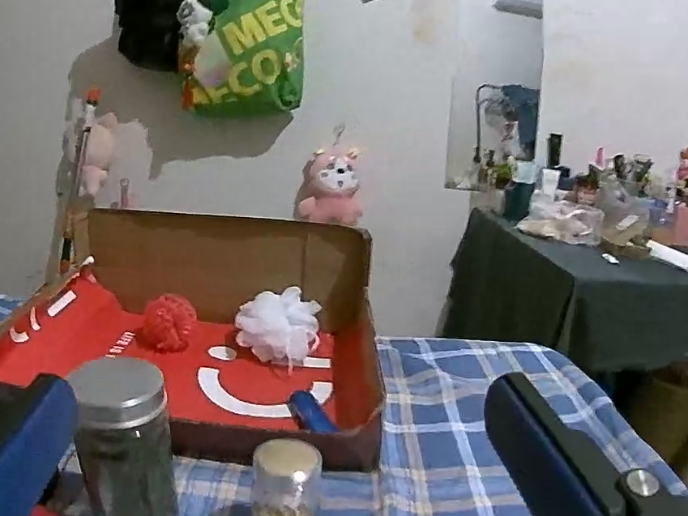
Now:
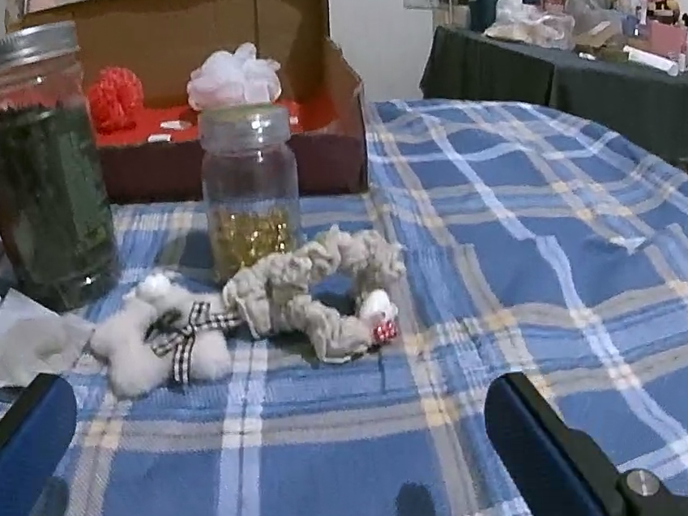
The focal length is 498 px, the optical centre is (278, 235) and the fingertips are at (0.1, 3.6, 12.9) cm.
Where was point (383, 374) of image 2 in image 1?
out of view
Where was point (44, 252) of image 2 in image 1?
[122, 508]
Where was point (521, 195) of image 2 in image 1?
[502, 478]
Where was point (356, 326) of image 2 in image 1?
out of view
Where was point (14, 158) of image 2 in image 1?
[107, 451]
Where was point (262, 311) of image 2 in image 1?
out of view
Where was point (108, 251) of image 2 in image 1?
out of view
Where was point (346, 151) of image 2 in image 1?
[365, 447]
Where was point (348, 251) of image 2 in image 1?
out of view
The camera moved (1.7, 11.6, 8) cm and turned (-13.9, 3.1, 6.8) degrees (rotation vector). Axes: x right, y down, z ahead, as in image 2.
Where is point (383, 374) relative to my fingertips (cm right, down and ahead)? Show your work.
Match in image 1: out of view, so can't triangulate
Estimated depth ≈ 17.5 cm
Right of the camera ≈ 3.8 cm
Down from the camera ≈ 5.1 cm
From the fingertips = (right, down, depth) - fingertips = (3.8, 5.1, 17.5) - (0.1, 3.6, 12.9) = (3.7, 1.5, 4.6) cm
Between the fingers? no
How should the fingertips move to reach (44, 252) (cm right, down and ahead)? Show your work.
Match in image 1: (122, 508)
Lens distortion: too large to triangulate
Estimated depth ≈ 20.6 cm
Right of the camera ≈ -10.5 cm
Down from the camera ≈ 0.8 cm
From the fingertips = (right, down, depth) - fingertips = (-10.5, 0.8, 20.6) - (0.1, 3.6, 12.9) = (-10.6, -2.8, 7.7) cm
Between the fingers? no
